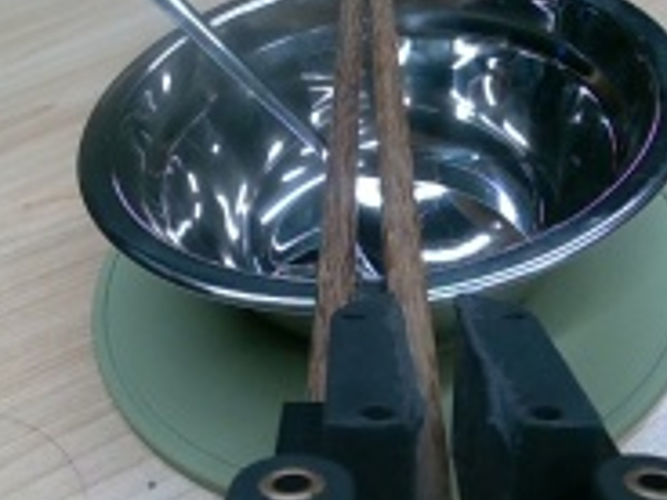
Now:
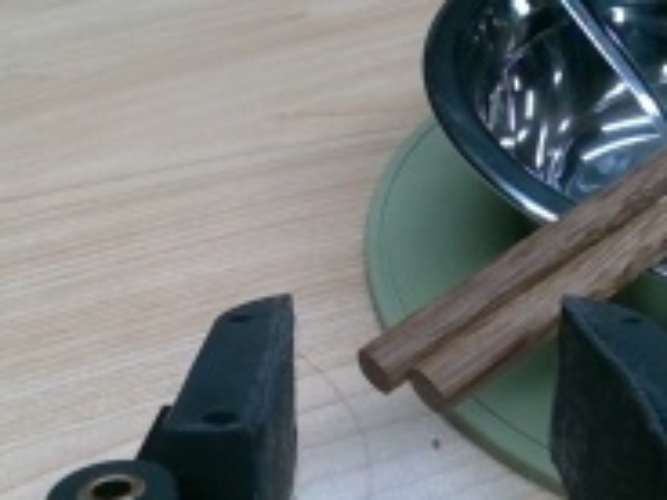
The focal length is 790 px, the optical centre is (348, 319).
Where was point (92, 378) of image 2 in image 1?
out of view
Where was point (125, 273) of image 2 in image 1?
out of view
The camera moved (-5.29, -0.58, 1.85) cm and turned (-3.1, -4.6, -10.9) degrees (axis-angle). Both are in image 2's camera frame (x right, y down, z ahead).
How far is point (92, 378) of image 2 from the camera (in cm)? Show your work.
Same point in image 1: out of view, so can't triangulate
Depth: about 18.0 cm
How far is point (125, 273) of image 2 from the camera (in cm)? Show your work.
Same point in image 1: out of view, so can't triangulate
Depth: about 20.1 cm
